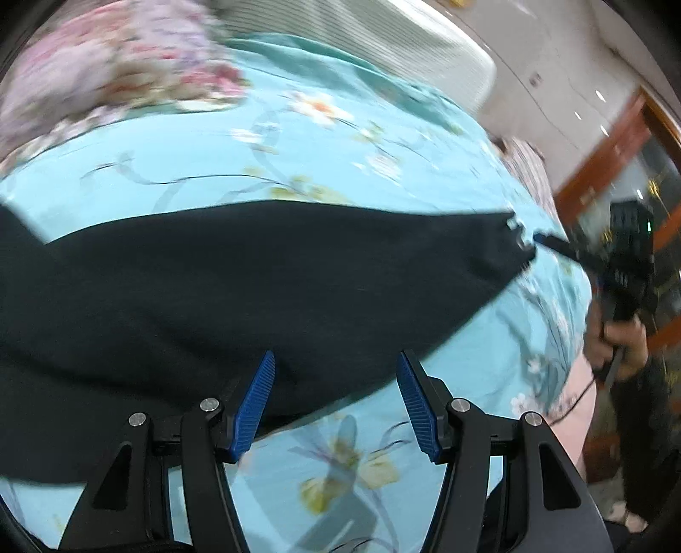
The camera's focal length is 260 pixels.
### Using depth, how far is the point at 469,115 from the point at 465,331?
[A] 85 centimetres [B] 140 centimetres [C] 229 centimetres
[A]

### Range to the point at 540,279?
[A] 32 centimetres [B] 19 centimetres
[A]

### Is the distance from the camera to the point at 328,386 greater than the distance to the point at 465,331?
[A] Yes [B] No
[B]

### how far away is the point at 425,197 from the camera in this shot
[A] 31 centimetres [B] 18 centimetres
[A]

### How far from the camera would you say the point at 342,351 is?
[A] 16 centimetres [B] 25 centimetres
[A]

